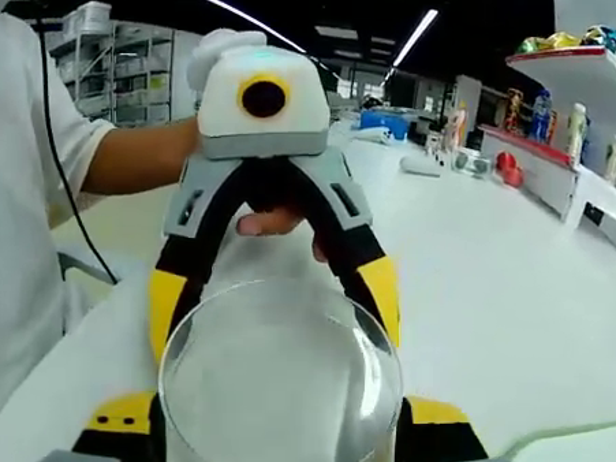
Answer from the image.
What's farther from the viewpoint: the surface at (92, 298) or the surface at (215, 60)?

The surface at (92, 298).

Depth check: which is nearer the camera, the surface at (267, 116) or the surface at (157, 97)?

The surface at (267, 116).

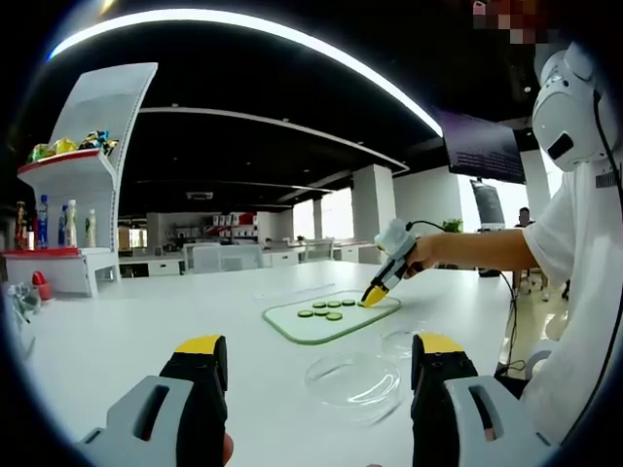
What's farther from the viewpoint: the surface at (382, 341) or the surface at (432, 241)?

The surface at (432, 241).

Depth check: which is nearer the camera, the surface at (429, 117) or the surface at (381, 397)?

The surface at (381, 397).

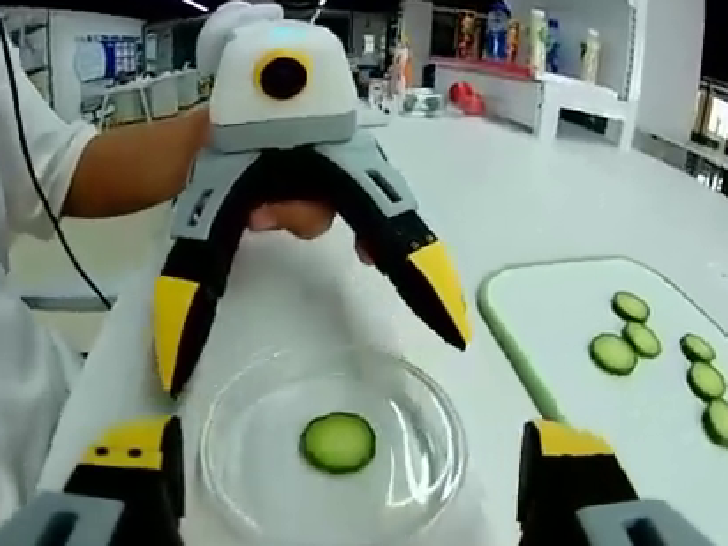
What's farther from the viewpoint: the surface at (456, 129) or the surface at (76, 29)?

The surface at (76, 29).

Depth check: which is nearer the camera, the surface at (561, 458) or the surface at (308, 292)?

The surface at (561, 458).

